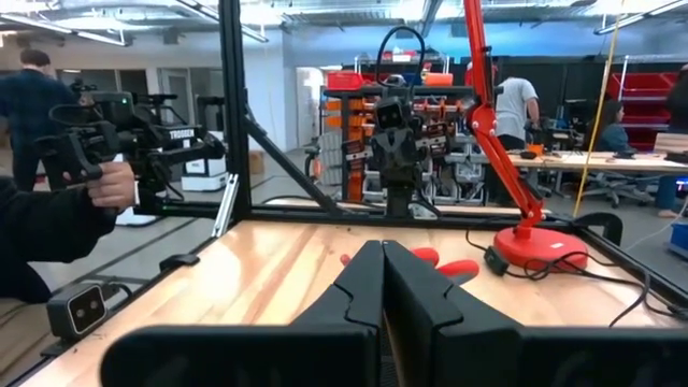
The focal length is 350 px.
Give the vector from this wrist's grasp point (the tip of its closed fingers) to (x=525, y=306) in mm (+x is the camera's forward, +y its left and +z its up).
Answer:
(349, -227, -128)

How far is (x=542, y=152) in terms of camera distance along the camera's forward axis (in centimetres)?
249.0

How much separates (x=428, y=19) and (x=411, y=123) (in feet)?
15.07

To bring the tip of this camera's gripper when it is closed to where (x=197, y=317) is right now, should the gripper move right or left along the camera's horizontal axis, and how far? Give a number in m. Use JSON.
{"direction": "left", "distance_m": 0.196}

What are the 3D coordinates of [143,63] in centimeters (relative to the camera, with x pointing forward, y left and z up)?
(471.4, 275.7, 181.0)

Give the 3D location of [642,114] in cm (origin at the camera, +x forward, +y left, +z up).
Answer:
(370.6, -318.9, 88.2)

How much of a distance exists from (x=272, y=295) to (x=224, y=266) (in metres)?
0.13

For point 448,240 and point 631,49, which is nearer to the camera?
point 448,240

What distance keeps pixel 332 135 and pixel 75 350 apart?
263.2 cm

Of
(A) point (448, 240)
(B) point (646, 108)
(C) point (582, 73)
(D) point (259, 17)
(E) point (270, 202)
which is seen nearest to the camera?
(A) point (448, 240)

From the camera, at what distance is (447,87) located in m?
2.27

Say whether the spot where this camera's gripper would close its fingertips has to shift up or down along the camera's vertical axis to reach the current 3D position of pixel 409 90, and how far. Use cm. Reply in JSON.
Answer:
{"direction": "up", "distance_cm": 20.7}

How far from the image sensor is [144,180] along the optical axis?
2.692 feet

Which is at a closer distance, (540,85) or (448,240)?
(448,240)

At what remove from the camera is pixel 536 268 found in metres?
0.54

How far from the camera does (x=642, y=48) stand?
14.138ft

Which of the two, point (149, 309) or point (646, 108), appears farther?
point (646, 108)

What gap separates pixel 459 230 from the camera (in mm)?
730

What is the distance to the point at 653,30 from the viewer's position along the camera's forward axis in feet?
13.91

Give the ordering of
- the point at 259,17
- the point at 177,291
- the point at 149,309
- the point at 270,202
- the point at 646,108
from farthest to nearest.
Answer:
1. the point at 259,17
2. the point at 646,108
3. the point at 270,202
4. the point at 177,291
5. the point at 149,309

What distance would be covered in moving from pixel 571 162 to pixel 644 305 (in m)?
2.06

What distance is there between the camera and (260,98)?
492.3cm

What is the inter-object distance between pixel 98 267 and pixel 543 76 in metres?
4.74

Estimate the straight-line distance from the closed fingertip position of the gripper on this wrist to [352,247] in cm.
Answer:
54.5

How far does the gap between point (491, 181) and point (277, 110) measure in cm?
340.6

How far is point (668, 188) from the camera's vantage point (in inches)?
136.17

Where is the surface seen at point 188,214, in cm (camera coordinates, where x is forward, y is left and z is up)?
(84.0, 37.9, -4.3)
